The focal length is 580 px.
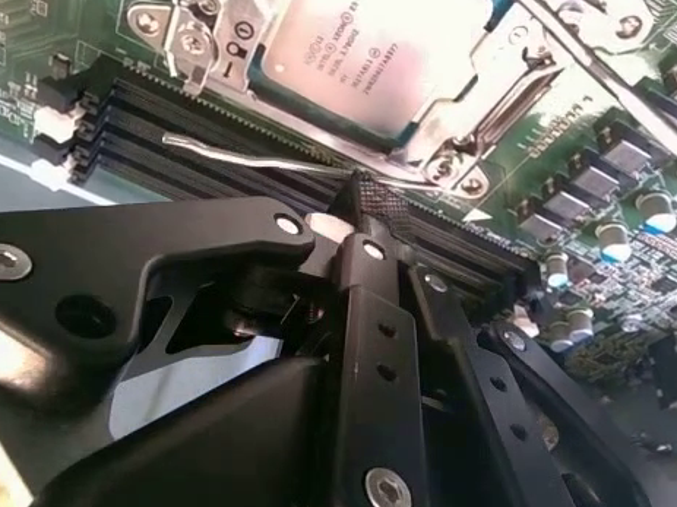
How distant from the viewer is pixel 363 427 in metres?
0.07

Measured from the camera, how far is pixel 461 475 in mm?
79

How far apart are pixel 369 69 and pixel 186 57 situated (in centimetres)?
4.5

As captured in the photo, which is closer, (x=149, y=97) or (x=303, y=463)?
(x=303, y=463)

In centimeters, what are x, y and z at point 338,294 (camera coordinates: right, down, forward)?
(0.0, 0.7, 10.3)

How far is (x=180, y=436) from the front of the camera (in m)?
0.07

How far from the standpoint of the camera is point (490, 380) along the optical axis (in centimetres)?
9.4

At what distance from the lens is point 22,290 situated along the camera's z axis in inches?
2.68

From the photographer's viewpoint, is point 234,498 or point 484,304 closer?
point 234,498

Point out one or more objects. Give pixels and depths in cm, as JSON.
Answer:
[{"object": "cpu cover", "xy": [527, 92], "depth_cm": 13.1}]

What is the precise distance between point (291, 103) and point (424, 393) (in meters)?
0.08

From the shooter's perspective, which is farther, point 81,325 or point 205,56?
point 205,56

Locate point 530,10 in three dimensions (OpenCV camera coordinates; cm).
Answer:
(3.8, -4.8, 11.2)

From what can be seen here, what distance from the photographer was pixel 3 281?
6.8 cm

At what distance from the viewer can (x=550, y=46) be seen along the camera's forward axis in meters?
0.12

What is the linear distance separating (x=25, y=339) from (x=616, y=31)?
0.12 meters

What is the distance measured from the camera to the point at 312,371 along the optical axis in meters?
0.09

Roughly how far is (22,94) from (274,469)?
0.468 feet
